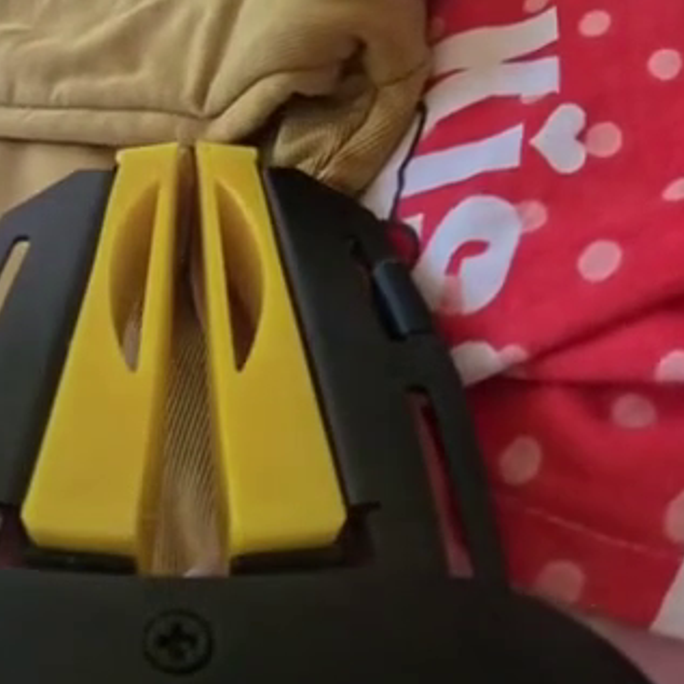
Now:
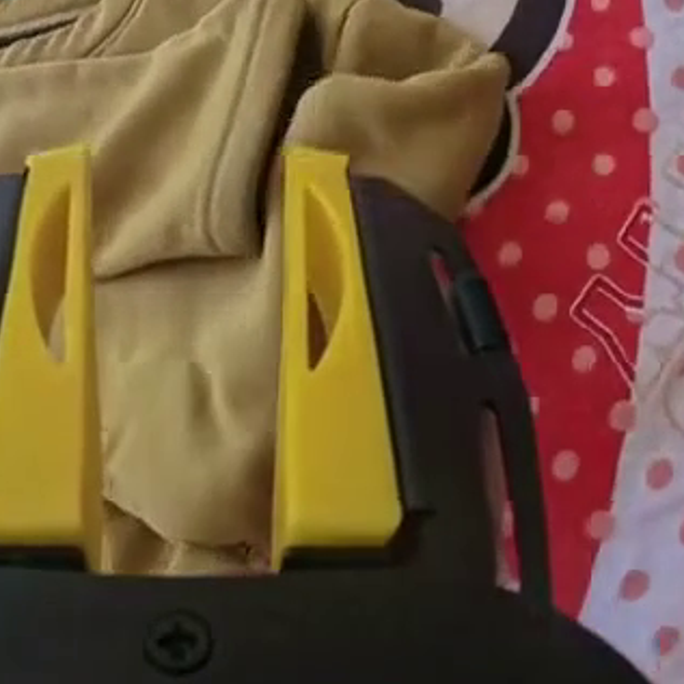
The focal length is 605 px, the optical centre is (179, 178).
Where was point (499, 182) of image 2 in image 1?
out of view
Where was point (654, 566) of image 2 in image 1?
out of view
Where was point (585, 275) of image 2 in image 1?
out of view
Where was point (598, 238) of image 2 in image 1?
out of view
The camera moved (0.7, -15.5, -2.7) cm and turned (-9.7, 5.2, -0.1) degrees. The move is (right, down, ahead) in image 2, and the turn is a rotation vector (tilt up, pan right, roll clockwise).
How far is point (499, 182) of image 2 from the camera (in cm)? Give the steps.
Match in image 1: out of view, so can't triangulate
Depth ≈ 17.3 cm
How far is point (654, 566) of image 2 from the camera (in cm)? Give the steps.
Match in image 1: out of view, so can't triangulate
Depth ≈ 10.5 cm
